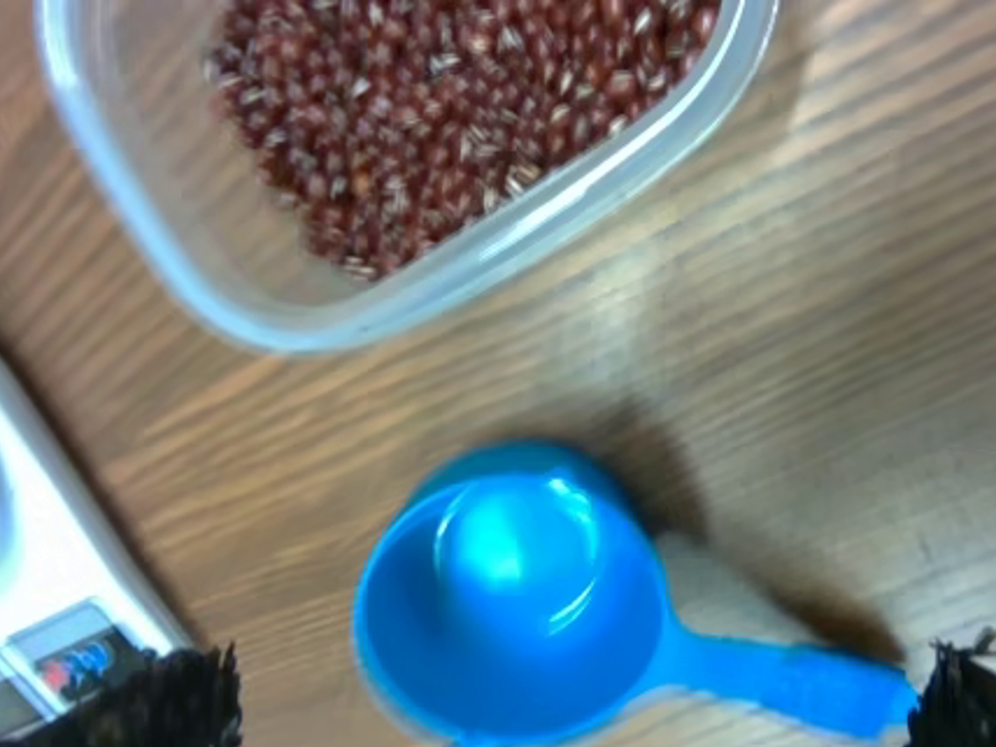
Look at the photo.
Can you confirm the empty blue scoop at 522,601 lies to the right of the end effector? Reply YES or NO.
NO
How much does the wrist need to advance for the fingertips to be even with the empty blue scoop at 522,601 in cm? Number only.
13.6
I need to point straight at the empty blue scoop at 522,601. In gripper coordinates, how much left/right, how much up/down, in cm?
left: 2.2; down: 9.3
